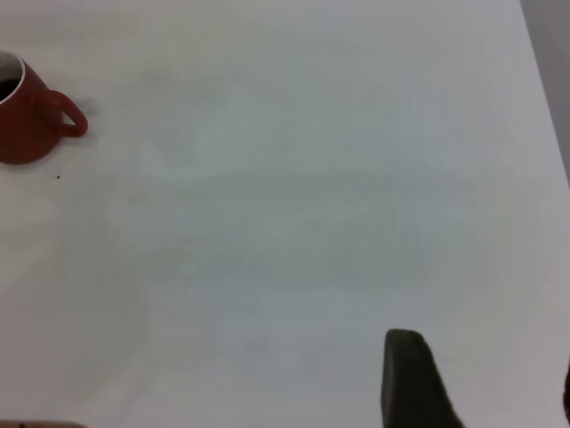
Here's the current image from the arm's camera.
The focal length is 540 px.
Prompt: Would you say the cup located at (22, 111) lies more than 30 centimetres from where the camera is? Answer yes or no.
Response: yes

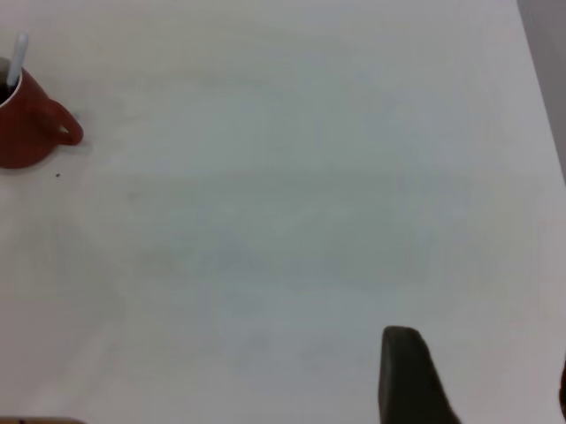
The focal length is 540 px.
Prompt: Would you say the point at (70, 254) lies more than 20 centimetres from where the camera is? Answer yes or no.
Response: yes

